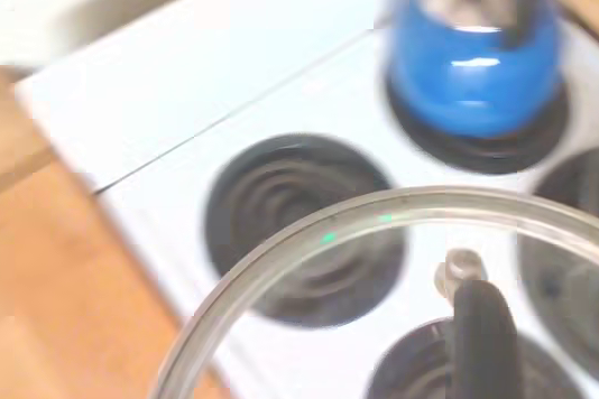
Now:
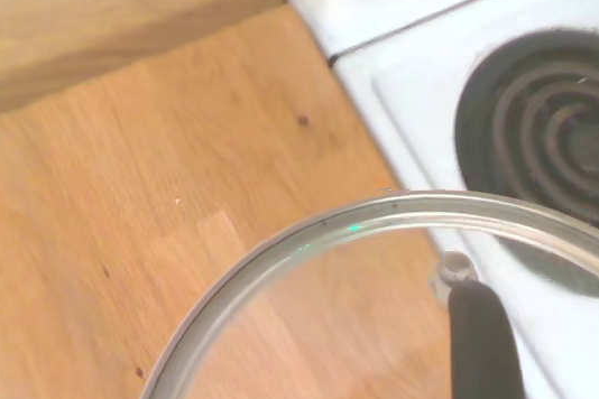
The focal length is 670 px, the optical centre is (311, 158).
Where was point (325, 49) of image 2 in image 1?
[91, 187]
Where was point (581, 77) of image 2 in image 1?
[291, 170]
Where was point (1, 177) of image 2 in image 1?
out of view
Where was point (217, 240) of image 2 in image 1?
[3, 341]
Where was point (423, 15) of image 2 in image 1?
[168, 146]
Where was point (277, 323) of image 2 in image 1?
[47, 393]
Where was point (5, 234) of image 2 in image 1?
out of view
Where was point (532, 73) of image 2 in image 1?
[254, 173]
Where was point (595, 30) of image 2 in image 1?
[304, 131]
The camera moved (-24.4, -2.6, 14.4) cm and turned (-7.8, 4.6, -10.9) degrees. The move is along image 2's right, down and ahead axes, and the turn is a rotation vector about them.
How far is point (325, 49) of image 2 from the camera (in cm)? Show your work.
In image 1: (91, 187)
Lens distortion: small
With the camera's turn undone = (91, 187) rotated by (7.8, -4.6, 10.9) degrees = (35, 46)
Parallax in x = 35 − 325 = -290 px
Pixels from centre = 35 − 311 = -276 px
Depth = (focal length × move right − pixels from centre × move ahead) ÷ parallax = (670 × (-24.4) − (-276) × 14.4) ÷ (-290) = (-16348 − (-3974.4)) ÷ (-290) = -12373.6 ÷ (-290) = 42.7 cm
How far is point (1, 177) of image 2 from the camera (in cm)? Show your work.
In image 1: out of view, so can't triangulate
Estimated depth ≈ 36.4 cm
